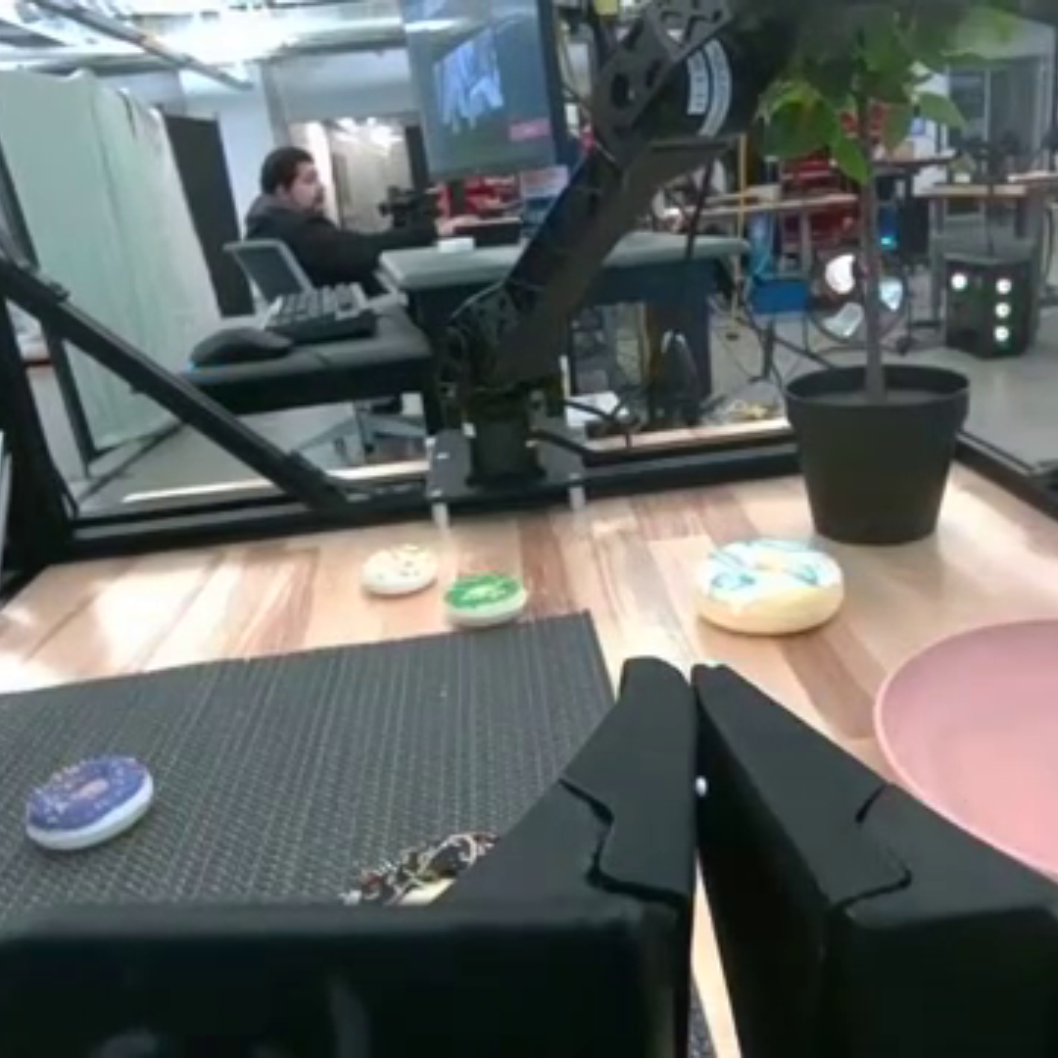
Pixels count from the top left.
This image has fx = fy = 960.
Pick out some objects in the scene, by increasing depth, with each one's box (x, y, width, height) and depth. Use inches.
1. purple frosted donut: [26, 755, 127, 94], 15.4 in
2. white frosted donut: [697, 541, 146, 94], 20.0 in
3. potted plant: [761, 0, 247, 544], 23.4 in
4. white frosted donut: [361, 544, 77, 53], 25.3 in
5. black speaker: [943, 253, 94, 106], 149.0 in

